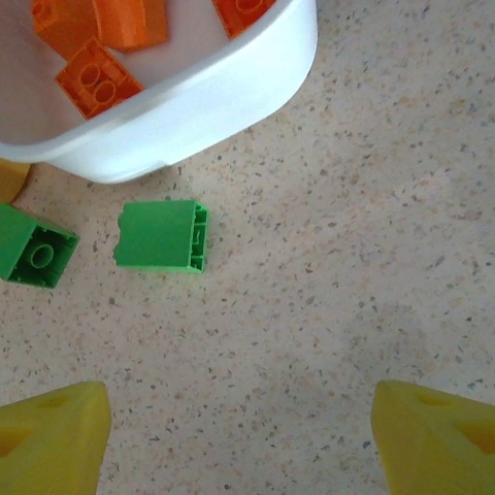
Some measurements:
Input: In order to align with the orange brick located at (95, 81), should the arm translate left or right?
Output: Should be left.
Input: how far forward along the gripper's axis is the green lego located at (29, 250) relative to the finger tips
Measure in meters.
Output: 0.107 m forward.
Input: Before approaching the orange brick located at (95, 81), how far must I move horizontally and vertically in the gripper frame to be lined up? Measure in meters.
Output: The sideways and vertical offset from the gripper's axis to the orange brick located at (95, 81) is 0.072 m to the left and 0.059 m up.
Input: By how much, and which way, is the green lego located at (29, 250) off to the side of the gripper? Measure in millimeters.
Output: For the green lego located at (29, 250): 101 mm to the left.
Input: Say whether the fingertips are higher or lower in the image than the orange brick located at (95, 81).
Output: In the image, the fingertips appear lower than the orange brick located at (95, 81).
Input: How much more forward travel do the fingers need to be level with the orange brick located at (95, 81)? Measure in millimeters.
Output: Approximately 151 mm.
